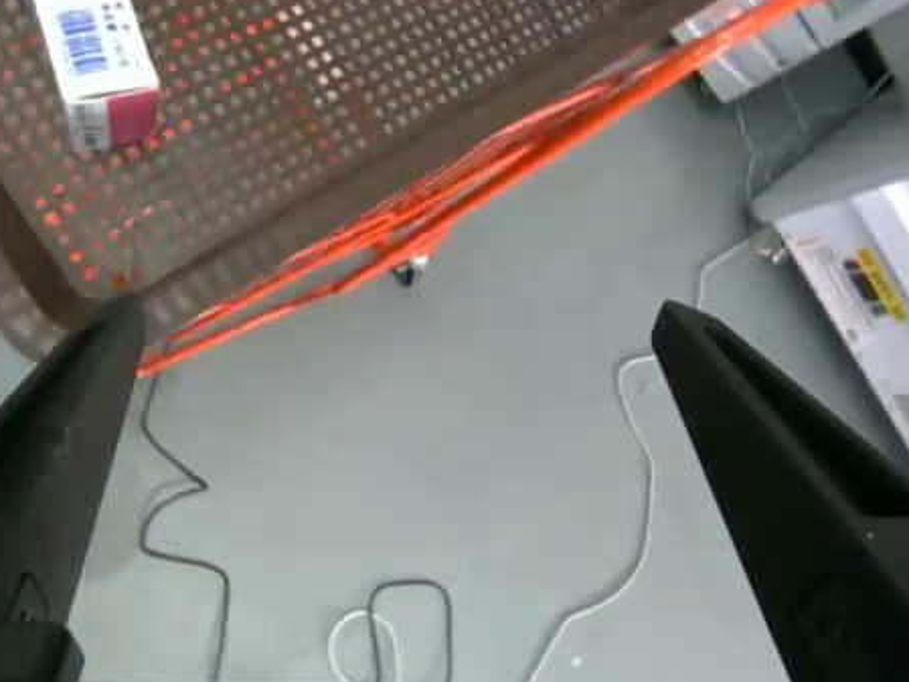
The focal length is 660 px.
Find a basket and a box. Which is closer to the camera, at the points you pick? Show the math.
Basket: at (381, 96), depth ≈ 40.5 cm
Box: at (94, 47), depth ≈ 29.3 cm
Comparison: 29.3 < 40.5
Closer to the camera: box
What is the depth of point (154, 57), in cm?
36.5
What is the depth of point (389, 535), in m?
1.170
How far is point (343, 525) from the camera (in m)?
1.145
